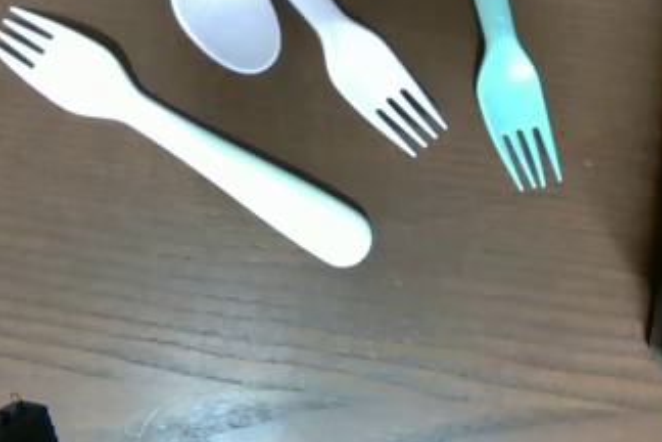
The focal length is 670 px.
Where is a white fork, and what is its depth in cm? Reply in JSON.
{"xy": [60, 62], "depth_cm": 24.4}
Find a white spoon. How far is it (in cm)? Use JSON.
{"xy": [223, 11], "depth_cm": 24.8}
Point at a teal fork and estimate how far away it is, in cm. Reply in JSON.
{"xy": [509, 93], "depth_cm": 25.7}
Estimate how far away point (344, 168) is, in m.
0.256
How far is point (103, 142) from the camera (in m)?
0.247
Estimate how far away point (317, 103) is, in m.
0.255
